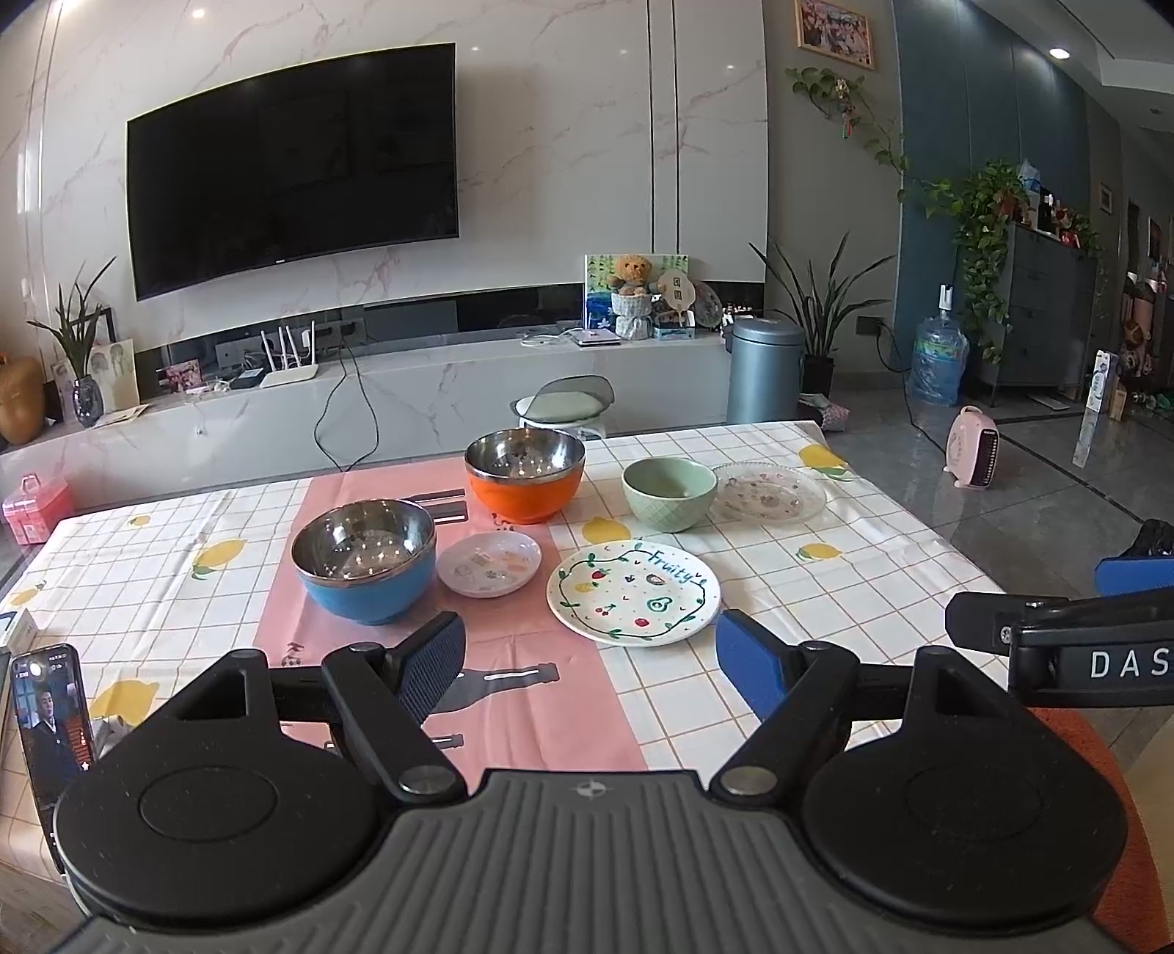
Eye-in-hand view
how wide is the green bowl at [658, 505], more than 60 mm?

Yep

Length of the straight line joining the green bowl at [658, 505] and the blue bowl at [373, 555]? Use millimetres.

About 257 mm.

